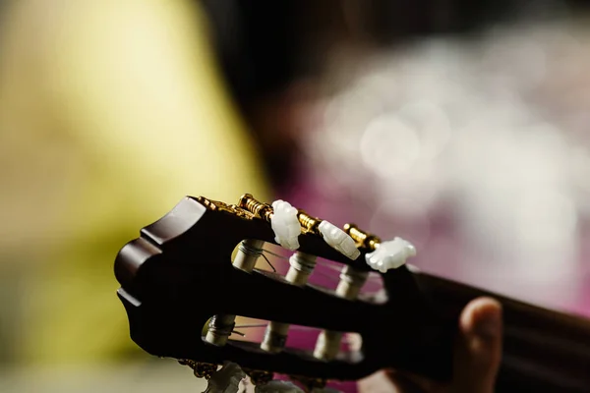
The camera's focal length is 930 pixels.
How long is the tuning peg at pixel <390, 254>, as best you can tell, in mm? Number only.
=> 24
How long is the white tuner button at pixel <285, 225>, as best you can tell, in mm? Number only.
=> 23
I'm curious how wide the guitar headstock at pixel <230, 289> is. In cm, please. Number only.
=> 7.8
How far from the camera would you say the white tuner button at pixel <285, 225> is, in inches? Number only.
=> 16.6
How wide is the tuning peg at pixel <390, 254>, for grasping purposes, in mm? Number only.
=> 14
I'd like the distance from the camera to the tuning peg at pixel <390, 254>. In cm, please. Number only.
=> 44.3
